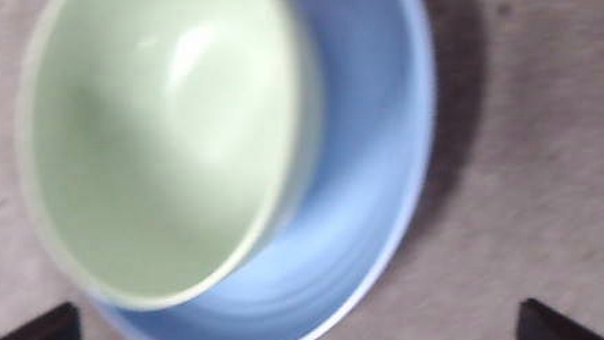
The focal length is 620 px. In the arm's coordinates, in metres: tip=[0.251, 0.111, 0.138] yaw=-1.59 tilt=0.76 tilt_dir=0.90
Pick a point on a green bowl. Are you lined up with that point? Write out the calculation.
Green bowl: pixel (169, 99)
Where the gripper would land if lowered vertically: (494, 275)
Gap right in the picture ≈ -0.144 m
Gap up in the picture ≈ 0.072 m
Picture right, in the arm's axes = (cos(yaw), sin(yaw)) = (cos(-1.59), sin(-1.59)) = (-0.019, -1.000)
Picture up, in the arm's axes = (-sin(yaw), cos(yaw)) = (1.000, -0.019)
Move = gap right · picture right + gap up · picture up = -0.144 · (-0.019, -1.000) + 0.072 · (1.000, -0.019) = (0.075, 0.143) m
Target = tip + move = (0.251, 0.111) + (0.075, 0.143) = (0.326, 0.254) m
Distance to move = √(0.075² + 0.143²) = 0.161 m
Lined up (within 0.02 m)? 0.161 ≥ 0.02, so no
